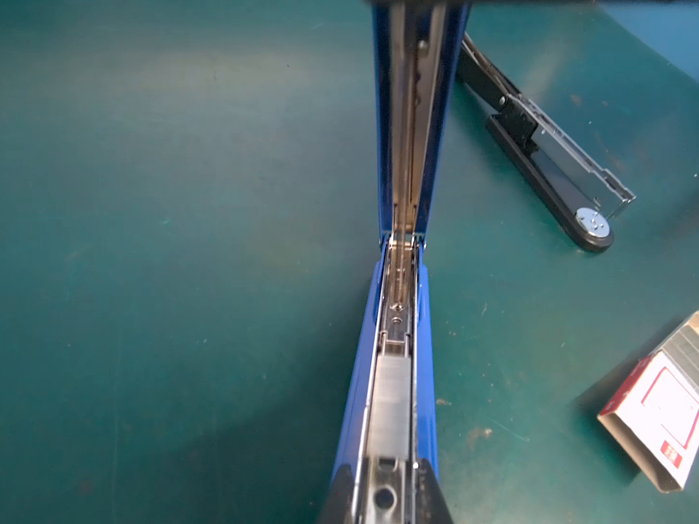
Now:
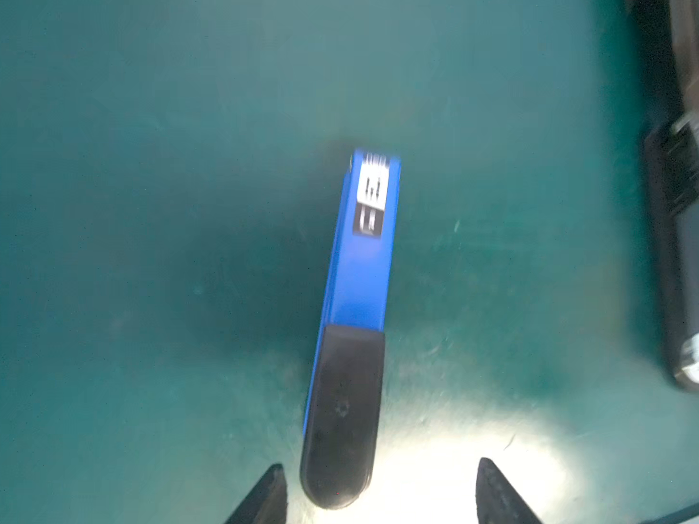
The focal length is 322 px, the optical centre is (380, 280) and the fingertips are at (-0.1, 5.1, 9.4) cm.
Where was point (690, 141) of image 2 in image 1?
[513, 103]
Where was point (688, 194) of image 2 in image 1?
[527, 128]
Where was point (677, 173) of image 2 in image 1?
[516, 124]
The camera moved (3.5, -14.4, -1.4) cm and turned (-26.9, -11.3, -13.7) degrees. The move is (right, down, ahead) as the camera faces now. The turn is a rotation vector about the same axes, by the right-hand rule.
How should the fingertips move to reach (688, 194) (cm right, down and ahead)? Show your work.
In image 1: (527, 128)
Lens distortion: small
With the camera's turn undone = (527, 128) rotated by (26.9, 11.3, 13.7) degrees = (795, -104)
Shift in y = -104 − 194 = -298 px
Pixels from centre = -104 − 280 = -384 px
Depth = (focal length × move down − pixels from centre × move ahead) ÷ shift = (322 × (-14.4) − (-384) × (-1.4)) ÷ (-298) = (-4636.8 − 537.6) ÷ (-298) = -5174.4 ÷ (-298) = 17.4 cm
Right of the camera ≈ 16.7 cm
Down from the camera ≈ -4.4 cm
Offset = (right, down, depth) − fingertips = (16.7, -4.4, 17.4) − (-0.1, 5.1, 9.4) = (16.8, -9.5, 8.0) cm
Between the fingers? no
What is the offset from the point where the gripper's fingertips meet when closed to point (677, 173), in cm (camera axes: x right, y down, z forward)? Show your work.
In image 1: (516, 124)
Lens distortion: small
With the camera's turn undone = (516, 124) rotated by (26.9, 11.3, 13.7) degrees = (779, -116)
Shift in y = -116 − 173 = -289 px
Pixels from centre = -116 − 280 = -396 px
Depth = (focal length × move down − pixels from centre × move ahead) ÷ shift = (322 × (-14.4) − (-396) × (-1.4)) ÷ (-289) = (-4636.8 − 554.4) ÷ (-289) = -5191.2 ÷ (-289) = 18.0 cm
Right of the camera ≈ 16.6 cm
Down from the camera ≈ -5.6 cm
Offset = (right, down, depth) − fingertips = (16.6, -5.6, 18.0) − (-0.1, 5.1, 9.4) = (16.7, -10.7, 8.6) cm
Between the fingers? no
